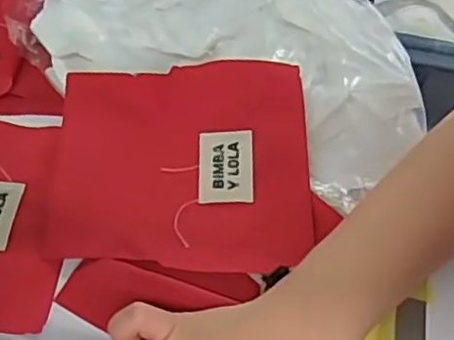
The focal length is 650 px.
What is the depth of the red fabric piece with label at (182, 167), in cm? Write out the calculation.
Opposite edges: (47, 195), (316, 196)
Real span ≈ 17.2 cm
Span in the image = sqrt((316 - 47)^2 + (196 - 195)^2) = 269 px
Depth = focal length * real span / span in the image = 650 * 17.2 / 269 = 41.6 cm
